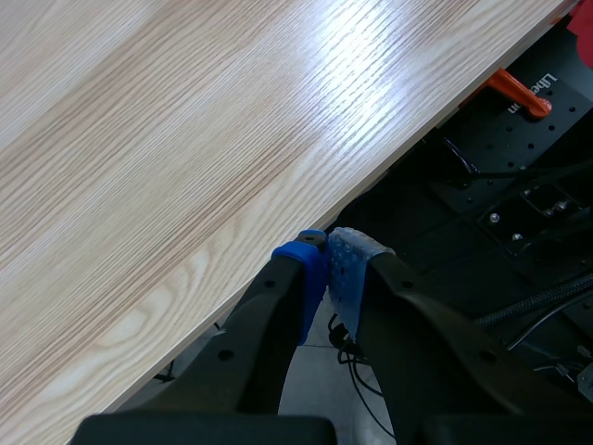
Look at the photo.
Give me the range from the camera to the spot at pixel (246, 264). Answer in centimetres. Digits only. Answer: 20.9
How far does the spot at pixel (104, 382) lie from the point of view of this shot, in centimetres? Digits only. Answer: 21.2
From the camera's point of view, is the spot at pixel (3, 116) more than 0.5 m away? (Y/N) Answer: N.
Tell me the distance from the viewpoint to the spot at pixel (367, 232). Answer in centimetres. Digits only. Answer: 42.4
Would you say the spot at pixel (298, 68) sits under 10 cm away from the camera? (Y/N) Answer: N.
